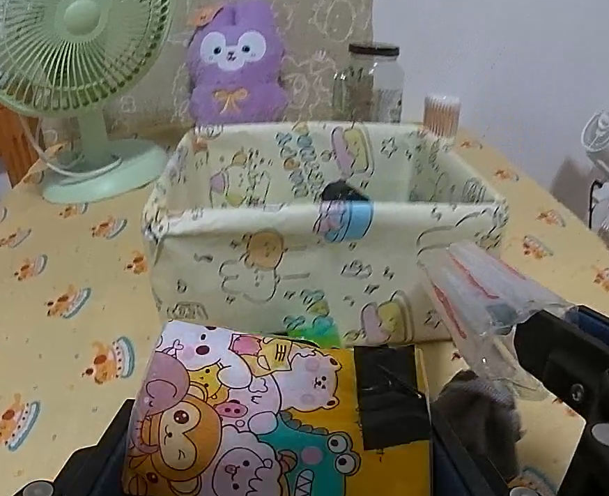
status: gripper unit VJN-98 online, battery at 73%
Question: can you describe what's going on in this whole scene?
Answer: a gripper is holding a colorful pack printed with cartoon animals over a table with a yellow patterned cover. behind it is a cream fabric bin with cartoon drawings, and around that are a pale green fan, a purple plush toy, a glass jar and a small tub of cotton swabs. there's also a clear plastic packet with red lines and a crumpled gray cloth near the right side.

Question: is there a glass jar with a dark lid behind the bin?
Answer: yes, there's a clear jar with a dark lid back there.

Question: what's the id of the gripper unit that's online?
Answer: the gripper unit is VJN-98.

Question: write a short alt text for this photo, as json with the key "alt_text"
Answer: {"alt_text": "a gripper holding a cartoon-print pack in front of a cream fabric bin on a yellow patterned table"}

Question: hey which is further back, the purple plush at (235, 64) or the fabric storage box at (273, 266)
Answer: The purple plush lies farther out.

